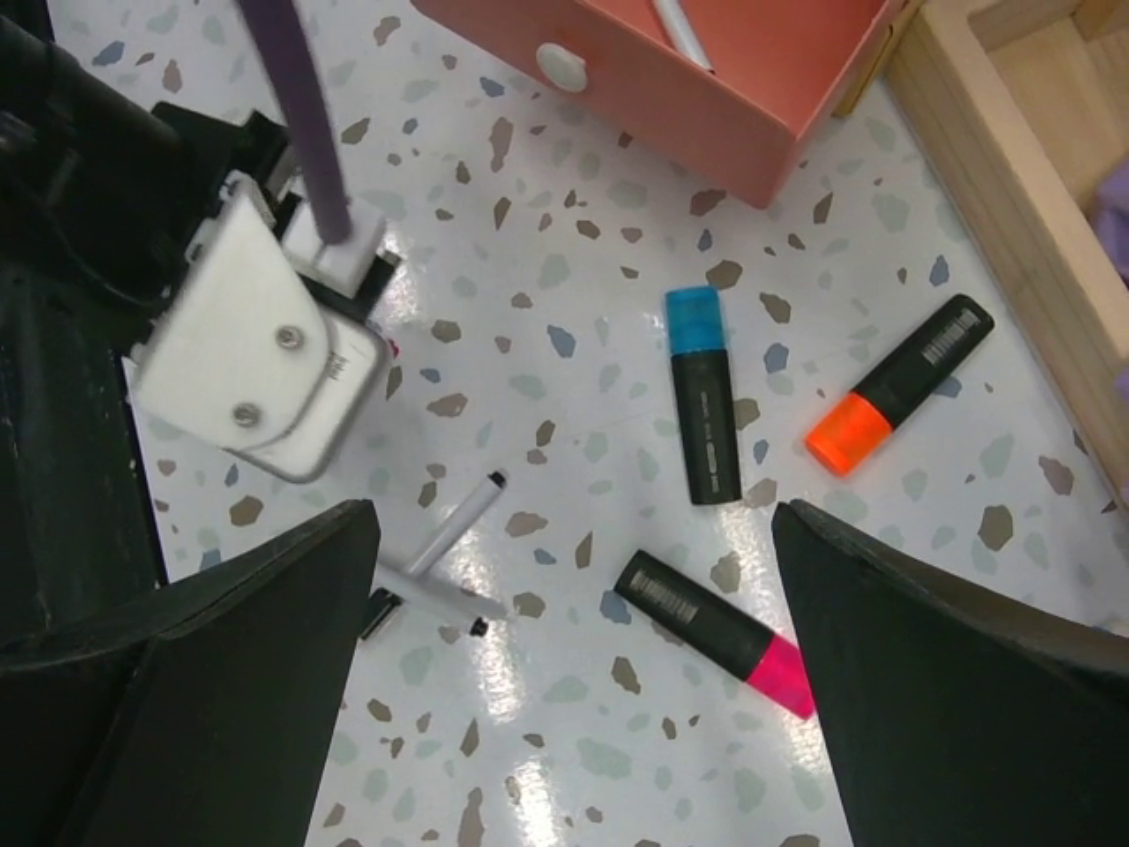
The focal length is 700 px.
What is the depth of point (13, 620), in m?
0.36
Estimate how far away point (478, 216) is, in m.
0.37
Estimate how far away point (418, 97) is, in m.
0.38
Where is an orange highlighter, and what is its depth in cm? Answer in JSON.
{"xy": [900, 385], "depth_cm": 32.2}
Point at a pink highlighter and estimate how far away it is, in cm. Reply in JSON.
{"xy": [715, 632], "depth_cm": 31.6}
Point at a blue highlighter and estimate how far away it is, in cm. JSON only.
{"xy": [701, 397], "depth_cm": 33.0}
